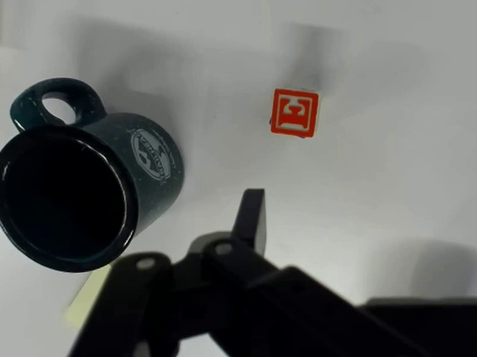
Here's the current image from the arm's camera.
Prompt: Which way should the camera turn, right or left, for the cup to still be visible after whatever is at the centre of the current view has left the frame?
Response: Left.

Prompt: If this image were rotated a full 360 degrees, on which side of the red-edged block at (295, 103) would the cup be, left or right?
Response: Left.

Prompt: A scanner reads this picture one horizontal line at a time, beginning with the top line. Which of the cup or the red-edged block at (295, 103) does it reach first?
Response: The red-edged block.

